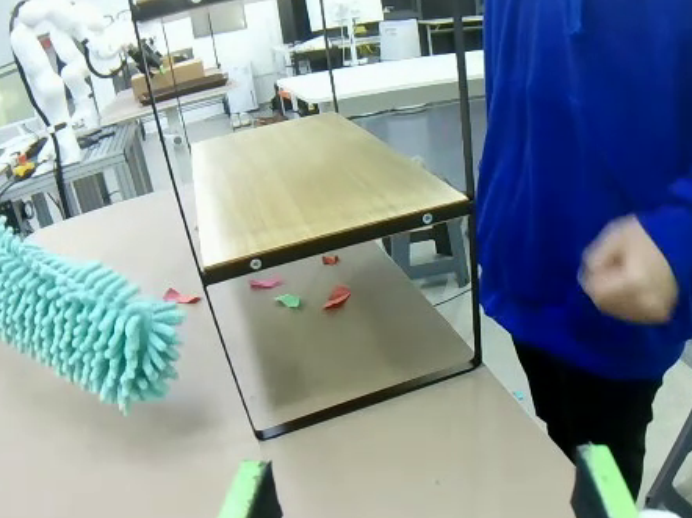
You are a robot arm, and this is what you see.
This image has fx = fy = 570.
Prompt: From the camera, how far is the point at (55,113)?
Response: 2.09 metres

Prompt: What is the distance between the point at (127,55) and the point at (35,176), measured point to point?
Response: 0.67 metres

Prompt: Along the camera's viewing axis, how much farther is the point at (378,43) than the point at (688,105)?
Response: 5.41 metres

